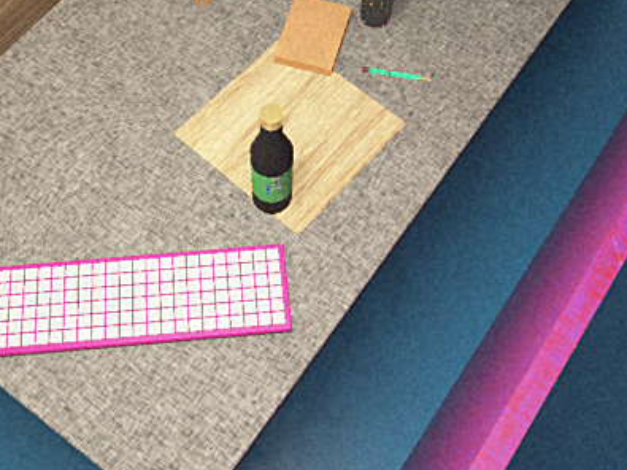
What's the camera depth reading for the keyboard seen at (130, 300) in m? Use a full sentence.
Seen from the camera, the keyboard seen at (130, 300) lies at a depth of 1.140 m.
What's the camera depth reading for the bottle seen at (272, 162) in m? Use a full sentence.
Seen from the camera, the bottle seen at (272, 162) lies at a depth of 1.086 m.
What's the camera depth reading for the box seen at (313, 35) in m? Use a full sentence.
Seen from the camera, the box seen at (313, 35) lies at a depth of 1.332 m.
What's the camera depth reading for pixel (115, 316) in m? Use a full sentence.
Seen from the camera, pixel (115, 316) lies at a depth of 1.130 m.
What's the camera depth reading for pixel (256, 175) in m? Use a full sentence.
Seen from the camera, pixel (256, 175) lies at a depth of 1.127 m.
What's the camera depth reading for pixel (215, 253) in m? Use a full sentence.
Seen from the camera, pixel (215, 253) lies at a depth of 1.178 m.
